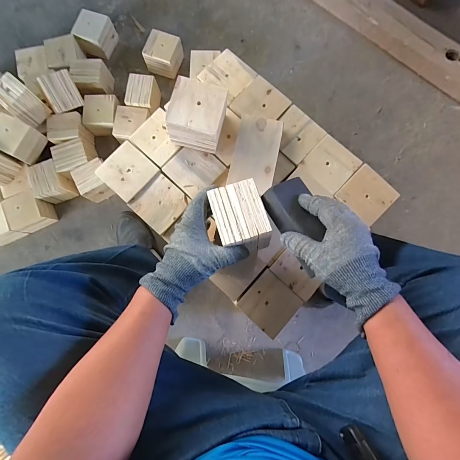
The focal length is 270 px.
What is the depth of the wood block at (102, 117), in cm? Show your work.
Edges: (100, 94), (100, 136)
True span ≈ 12.8 cm
Apparent span = 136 - 94 = 42 px
Depth = focal length · true span / apparent span = 270 · 12.8 / 42 = 82.3 cm
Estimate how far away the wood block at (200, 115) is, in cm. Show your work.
Edges: (201, 82), (185, 147)
True span ≈ 12.3 cm
Apparent span = √((201 - 185)² + (147 - 82)²) = 67 px
Depth = focal length · true span / apparent span = 270 · 12.3 / 67 = 49.6 cm
